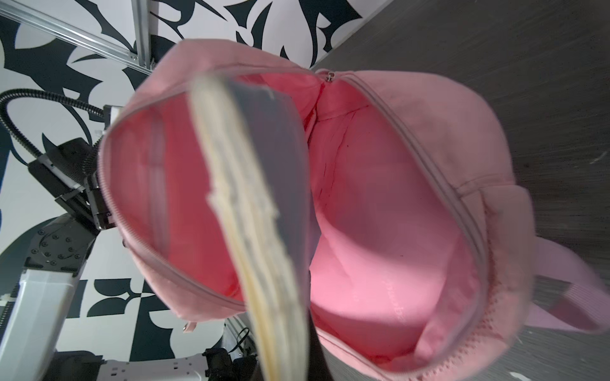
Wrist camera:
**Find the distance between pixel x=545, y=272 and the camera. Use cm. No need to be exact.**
19 cm

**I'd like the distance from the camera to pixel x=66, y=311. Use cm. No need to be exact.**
32 cm

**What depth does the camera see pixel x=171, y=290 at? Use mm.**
176 mm

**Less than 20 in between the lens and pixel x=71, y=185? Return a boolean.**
true

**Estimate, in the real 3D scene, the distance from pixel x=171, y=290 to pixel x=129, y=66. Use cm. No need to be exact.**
81 cm

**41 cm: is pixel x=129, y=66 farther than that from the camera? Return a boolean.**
true

